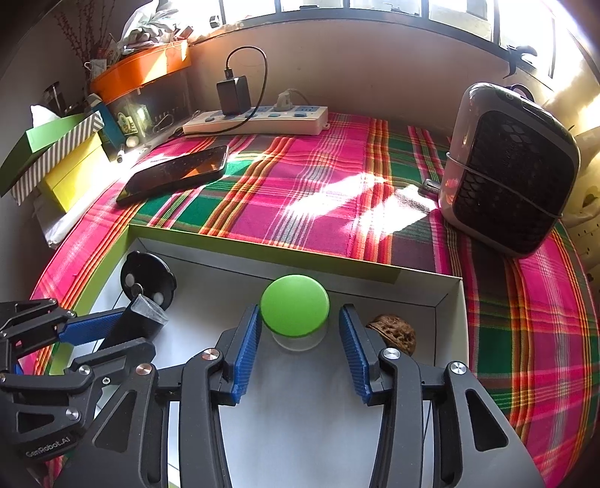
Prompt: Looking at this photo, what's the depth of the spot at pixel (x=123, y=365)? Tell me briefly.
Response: Roughly 9 cm from the viewpoint.

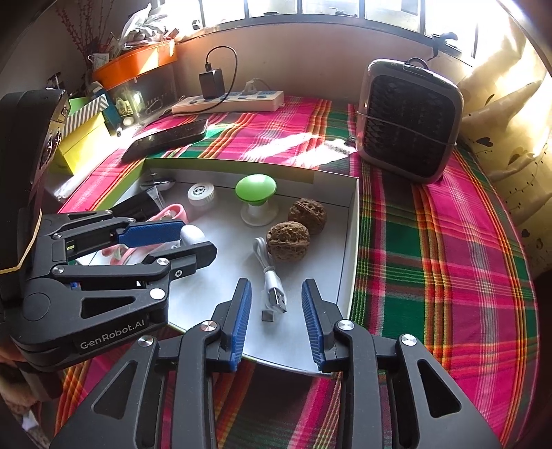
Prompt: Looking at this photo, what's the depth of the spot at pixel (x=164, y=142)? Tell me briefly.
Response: Roughly 29 cm from the viewpoint.

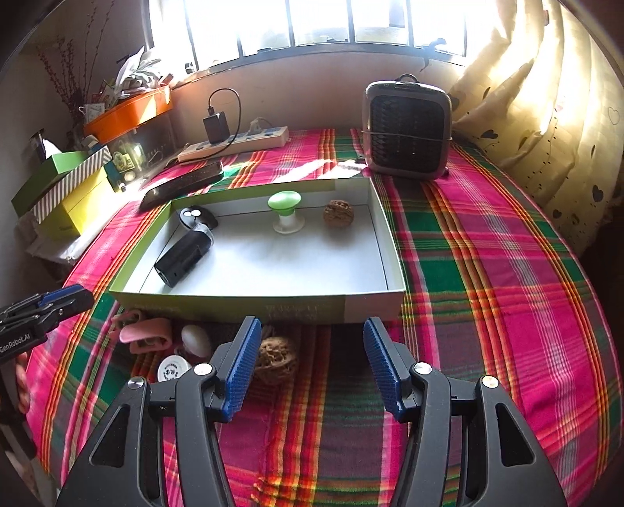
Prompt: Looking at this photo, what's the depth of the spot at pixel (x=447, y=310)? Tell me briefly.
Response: Roughly 16 cm from the viewpoint.

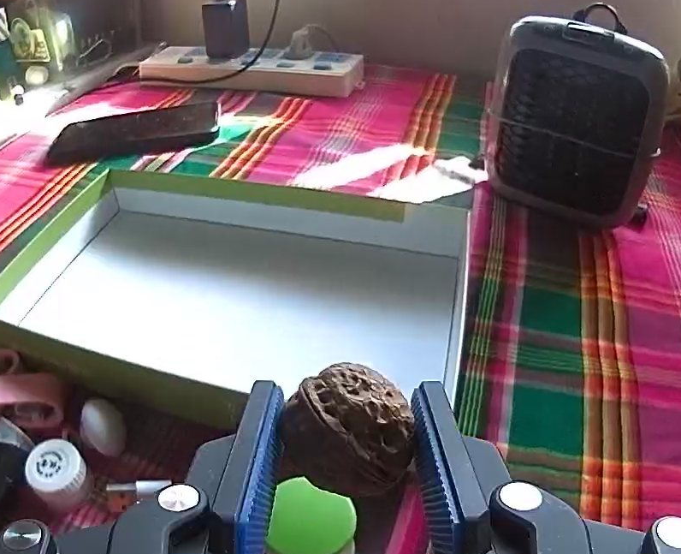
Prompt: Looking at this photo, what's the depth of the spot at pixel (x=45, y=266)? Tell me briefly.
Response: Roughly 28 cm from the viewpoint.

